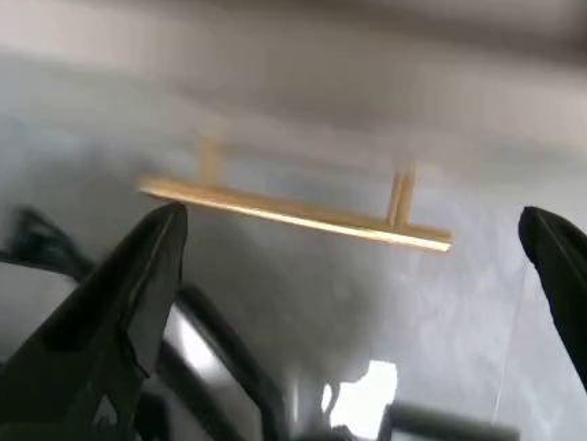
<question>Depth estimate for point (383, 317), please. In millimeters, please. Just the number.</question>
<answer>614</answer>
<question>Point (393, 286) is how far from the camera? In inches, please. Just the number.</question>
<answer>24.0</answer>
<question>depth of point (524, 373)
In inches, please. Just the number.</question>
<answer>23.0</answer>
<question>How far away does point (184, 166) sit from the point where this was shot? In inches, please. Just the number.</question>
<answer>25.7</answer>
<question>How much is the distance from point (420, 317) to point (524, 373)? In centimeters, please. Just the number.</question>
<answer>16.0</answer>
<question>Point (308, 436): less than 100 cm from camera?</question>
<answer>yes</answer>
